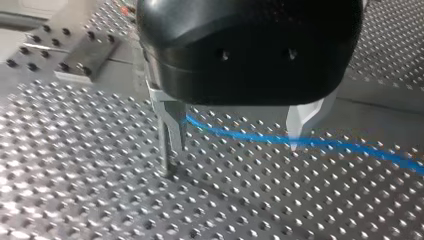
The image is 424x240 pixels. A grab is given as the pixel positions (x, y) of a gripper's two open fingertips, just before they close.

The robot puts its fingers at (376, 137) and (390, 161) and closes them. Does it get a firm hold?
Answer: No

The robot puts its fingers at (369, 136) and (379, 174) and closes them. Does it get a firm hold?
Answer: Yes

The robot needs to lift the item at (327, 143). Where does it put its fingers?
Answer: [[336, 136], [346, 160]]

